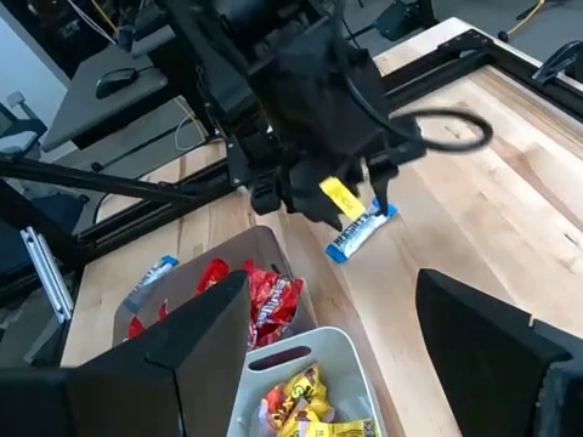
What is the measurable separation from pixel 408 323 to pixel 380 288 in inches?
1.95

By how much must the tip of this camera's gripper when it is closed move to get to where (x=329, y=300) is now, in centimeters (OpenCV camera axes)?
(2.9, 7.0, 31.7)

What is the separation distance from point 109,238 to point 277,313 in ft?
1.379

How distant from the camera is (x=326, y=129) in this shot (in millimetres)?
288

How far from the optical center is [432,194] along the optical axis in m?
0.461

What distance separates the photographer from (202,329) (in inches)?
2.79

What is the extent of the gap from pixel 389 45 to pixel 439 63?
208.6cm

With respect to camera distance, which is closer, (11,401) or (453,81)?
(11,401)

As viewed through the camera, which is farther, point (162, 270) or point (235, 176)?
point (235, 176)

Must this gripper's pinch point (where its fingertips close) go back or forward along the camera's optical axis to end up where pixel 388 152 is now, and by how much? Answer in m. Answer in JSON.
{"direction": "forward", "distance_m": 0.248}

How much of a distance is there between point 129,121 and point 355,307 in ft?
2.753

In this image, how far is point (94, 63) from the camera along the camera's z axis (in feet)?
4.347

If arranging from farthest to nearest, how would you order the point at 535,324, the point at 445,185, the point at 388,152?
the point at 445,185
the point at 388,152
the point at 535,324

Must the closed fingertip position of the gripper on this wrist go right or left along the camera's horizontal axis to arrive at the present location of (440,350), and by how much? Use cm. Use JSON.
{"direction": "right", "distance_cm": 2.1}

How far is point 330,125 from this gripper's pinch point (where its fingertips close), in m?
0.198

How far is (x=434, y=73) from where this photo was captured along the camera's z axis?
1.943ft

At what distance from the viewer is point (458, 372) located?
82 millimetres

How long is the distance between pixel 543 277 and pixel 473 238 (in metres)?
0.075

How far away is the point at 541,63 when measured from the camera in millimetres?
517

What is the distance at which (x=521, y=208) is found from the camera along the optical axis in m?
0.400

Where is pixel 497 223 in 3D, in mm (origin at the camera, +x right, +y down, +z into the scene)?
(213, 6, 400)

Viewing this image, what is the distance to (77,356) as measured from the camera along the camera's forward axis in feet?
1.753

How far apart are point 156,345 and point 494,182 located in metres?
0.451

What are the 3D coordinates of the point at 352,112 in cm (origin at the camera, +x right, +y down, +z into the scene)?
(4.5, -7.8, 28.8)

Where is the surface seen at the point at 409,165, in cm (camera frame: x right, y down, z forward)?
(15.5, -6.9, 50.8)

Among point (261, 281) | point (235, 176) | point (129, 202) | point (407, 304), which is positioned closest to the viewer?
point (407, 304)

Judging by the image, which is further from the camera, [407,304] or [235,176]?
[235,176]
